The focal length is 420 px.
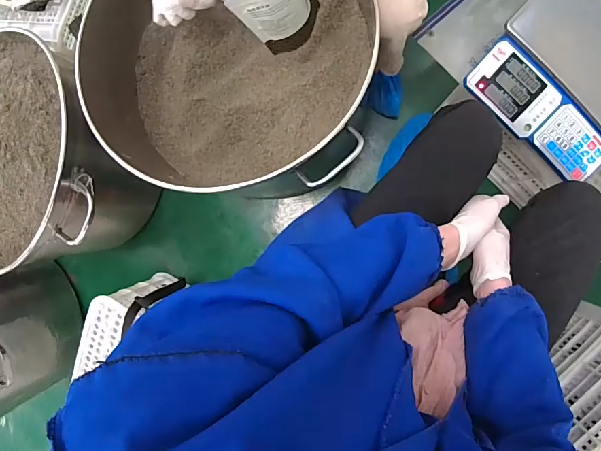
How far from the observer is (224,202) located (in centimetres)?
113.3

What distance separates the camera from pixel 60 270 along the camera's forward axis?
1.150m

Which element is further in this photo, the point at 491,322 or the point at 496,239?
the point at 496,239

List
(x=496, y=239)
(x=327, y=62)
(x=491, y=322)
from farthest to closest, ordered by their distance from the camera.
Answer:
(x=327, y=62) → (x=496, y=239) → (x=491, y=322)

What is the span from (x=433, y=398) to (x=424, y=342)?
7.2 centimetres

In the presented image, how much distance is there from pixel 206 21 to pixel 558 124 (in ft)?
2.339

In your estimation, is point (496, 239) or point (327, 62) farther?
point (327, 62)

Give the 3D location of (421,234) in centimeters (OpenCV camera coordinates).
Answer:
(14.2, 1.2, 47.7)

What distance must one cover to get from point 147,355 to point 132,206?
2.864 feet

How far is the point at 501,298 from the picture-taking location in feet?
1.542

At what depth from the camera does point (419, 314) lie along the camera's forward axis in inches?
19.24

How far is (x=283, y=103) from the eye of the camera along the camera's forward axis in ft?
2.516

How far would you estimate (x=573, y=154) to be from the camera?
608 millimetres

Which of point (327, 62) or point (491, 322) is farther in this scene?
point (327, 62)

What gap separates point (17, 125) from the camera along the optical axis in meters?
0.626

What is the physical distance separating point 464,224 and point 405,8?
0.351 meters

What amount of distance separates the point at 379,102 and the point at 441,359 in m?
0.732

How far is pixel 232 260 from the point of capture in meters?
1.136

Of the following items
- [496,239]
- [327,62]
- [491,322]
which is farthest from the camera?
[327,62]

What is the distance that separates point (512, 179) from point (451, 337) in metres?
0.594

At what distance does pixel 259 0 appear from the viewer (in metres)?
0.480

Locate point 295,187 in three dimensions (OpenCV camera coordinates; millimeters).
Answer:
(-13, -98, 1076)

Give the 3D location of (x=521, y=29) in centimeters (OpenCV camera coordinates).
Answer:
(37.0, -32.2, 57.0)
